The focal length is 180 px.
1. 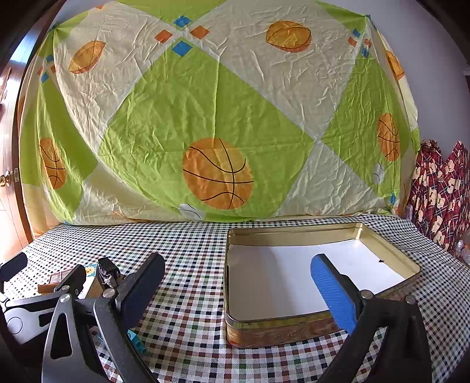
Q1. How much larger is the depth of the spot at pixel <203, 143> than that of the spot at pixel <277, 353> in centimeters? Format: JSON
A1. {"result_cm": 22.7}

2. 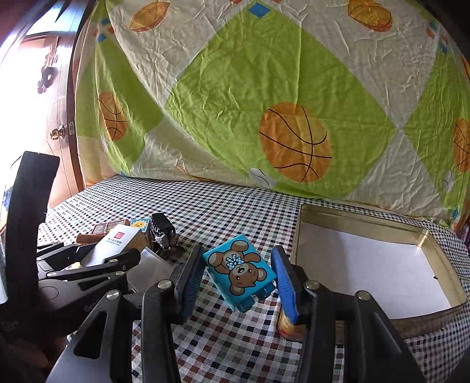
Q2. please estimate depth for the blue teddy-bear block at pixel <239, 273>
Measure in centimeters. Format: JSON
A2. {"result_cm": 10.0}

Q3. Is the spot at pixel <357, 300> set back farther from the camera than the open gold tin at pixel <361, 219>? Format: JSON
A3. {"result": false}

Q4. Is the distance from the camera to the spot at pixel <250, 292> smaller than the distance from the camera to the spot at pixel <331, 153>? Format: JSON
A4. {"result": true}

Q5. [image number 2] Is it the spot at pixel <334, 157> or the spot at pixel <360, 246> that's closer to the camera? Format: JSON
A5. {"result": "spot at pixel <360, 246>"}

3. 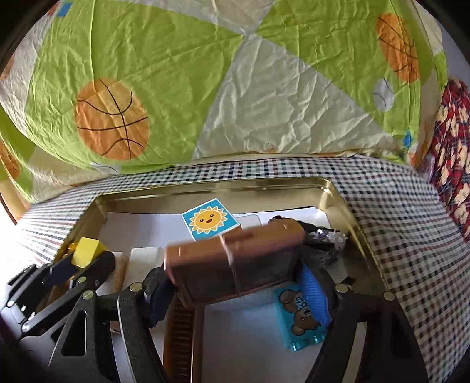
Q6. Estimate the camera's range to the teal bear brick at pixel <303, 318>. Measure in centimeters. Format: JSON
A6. {"result_cm": 8.4}

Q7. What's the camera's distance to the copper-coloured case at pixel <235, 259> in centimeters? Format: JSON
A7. {"result_cm": 8.1}

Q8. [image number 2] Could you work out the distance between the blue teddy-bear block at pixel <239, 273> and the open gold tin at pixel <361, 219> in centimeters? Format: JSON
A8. {"result_cm": 25.7}

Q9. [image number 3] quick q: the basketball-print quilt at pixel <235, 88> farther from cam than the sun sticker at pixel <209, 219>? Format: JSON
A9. {"result": true}

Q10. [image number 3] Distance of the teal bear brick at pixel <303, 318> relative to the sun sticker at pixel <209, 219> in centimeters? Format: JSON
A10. {"result_cm": 8.9}

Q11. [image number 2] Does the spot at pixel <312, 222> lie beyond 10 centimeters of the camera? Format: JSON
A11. {"result": true}

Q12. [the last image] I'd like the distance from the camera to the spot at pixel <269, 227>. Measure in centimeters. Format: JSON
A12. {"result_cm": 9.2}

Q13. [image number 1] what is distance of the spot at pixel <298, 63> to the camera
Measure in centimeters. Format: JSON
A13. {"result_cm": 32.9}

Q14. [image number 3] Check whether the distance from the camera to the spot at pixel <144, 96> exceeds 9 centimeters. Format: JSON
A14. {"result": true}

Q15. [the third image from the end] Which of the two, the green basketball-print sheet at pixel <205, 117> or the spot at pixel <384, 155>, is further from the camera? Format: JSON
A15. {"result": "spot at pixel <384, 155>"}

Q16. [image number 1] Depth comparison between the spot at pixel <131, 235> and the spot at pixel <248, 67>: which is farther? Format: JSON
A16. {"result": "spot at pixel <131, 235>"}

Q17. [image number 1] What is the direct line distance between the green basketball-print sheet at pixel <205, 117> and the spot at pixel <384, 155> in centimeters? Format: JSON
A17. {"result_cm": 53.5}

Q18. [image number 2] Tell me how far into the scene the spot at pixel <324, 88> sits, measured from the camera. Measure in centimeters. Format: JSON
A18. {"result_cm": 26.7}

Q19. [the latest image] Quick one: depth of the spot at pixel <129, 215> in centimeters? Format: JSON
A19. {"result_cm": 20.8}

